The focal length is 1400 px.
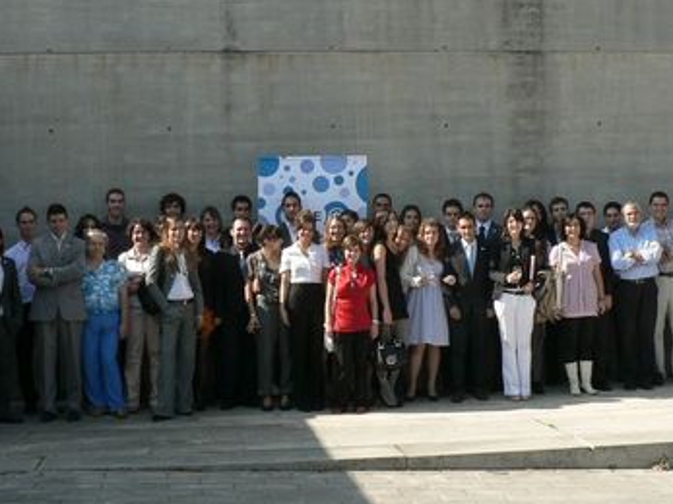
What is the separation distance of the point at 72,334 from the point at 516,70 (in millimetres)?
5980

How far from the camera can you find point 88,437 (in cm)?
1214

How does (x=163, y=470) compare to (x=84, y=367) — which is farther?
(x=84, y=367)

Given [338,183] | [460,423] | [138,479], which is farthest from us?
[338,183]

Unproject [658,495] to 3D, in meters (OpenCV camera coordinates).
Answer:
(2.24, 1.69, 9.64)

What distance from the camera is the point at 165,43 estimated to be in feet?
51.0

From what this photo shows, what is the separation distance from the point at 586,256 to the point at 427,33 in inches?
137

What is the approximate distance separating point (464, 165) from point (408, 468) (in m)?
5.83

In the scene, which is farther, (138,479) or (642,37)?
(642,37)

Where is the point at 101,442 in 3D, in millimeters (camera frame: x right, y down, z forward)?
(-1958, 1596, 11739)

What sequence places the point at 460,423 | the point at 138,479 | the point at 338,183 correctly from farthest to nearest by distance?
the point at 338,183
the point at 460,423
the point at 138,479

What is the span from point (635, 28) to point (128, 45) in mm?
5803

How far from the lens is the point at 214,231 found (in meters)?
14.3

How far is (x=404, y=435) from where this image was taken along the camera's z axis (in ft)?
38.6

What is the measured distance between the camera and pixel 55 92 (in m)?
15.4

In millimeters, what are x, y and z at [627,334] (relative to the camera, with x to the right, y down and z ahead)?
(3027, 857, 14443)

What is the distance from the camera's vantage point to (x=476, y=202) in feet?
48.0

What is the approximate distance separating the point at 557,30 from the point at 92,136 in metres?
5.41

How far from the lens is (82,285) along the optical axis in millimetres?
13281

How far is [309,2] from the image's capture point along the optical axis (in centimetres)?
1576

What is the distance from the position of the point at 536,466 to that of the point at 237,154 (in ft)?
20.0

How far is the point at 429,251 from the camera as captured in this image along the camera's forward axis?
1381 cm
